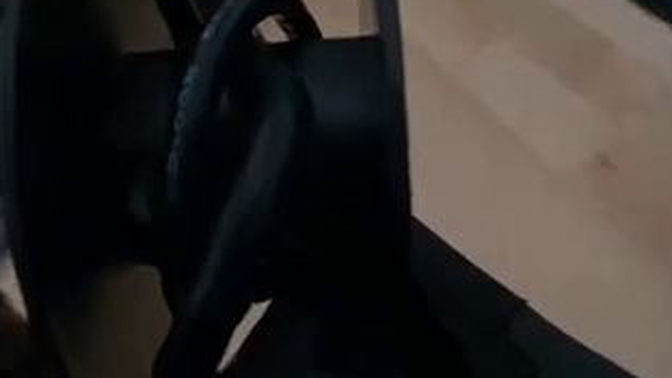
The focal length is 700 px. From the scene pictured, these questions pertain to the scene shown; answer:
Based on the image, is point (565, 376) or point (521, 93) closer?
point (565, 376)

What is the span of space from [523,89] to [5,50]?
1.145ft

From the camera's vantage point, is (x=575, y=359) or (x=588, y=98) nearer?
(x=575, y=359)

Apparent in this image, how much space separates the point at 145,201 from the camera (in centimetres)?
10.2

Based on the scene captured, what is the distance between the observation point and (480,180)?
1.235ft

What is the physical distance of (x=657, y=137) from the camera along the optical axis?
0.368 m

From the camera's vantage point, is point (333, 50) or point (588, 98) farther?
point (588, 98)

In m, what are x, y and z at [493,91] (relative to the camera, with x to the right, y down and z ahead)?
(0.092, -0.057, 0.405)

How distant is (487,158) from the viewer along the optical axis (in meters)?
0.383

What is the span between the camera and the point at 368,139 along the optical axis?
3.74 inches

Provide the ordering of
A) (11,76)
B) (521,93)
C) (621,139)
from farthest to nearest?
1. (521,93)
2. (621,139)
3. (11,76)

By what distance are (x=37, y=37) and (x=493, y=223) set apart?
0.973 ft

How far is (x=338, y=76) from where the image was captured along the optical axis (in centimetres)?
9.8

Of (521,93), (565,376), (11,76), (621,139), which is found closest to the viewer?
(565,376)

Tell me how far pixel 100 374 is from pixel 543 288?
0.268 metres

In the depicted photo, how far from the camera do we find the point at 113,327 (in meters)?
0.112

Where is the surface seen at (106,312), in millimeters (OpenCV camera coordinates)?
(-35, 19, 110)

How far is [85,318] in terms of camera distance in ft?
0.343

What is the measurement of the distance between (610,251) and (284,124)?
289mm

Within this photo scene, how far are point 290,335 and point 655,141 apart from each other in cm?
34.7

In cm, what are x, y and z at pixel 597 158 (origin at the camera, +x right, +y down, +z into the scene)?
(13.8, -1.6, 36.9)

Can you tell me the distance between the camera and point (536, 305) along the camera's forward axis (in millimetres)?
335
